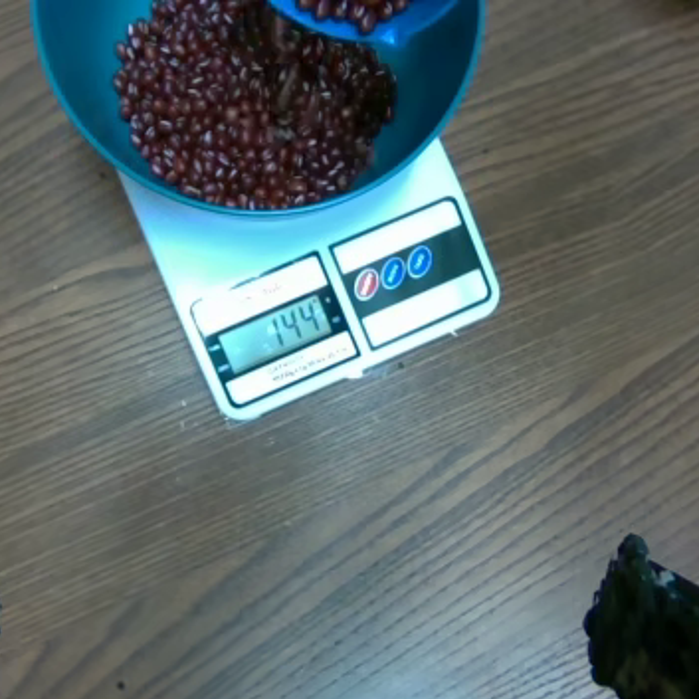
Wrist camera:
Prompt: From this vantage point, how far off is the beans? Reply in plain English.
Response: In camera coordinates, the beans have a depth of 27.8cm.

Prompt: Before grasping, in my camera's picture, do I need to go up or down to point straight at the bowl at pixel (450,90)? Reply in plain English.
Response: In image space, the end effector points at the bowl after moving up.

Prompt: how far is the scale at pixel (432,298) in front of gripper along the direction its pointing
Reply in plain English.
Response: The approach depth from the fingertips to the scale is about 23.1cm.

Prompt: How much up or down, in gripper terms, separates the jaws' aim from the beans? Reply in plain English.
Response: The end-effector-frame vertical offset from the gripper line to the beans comes out to 4.7cm up.

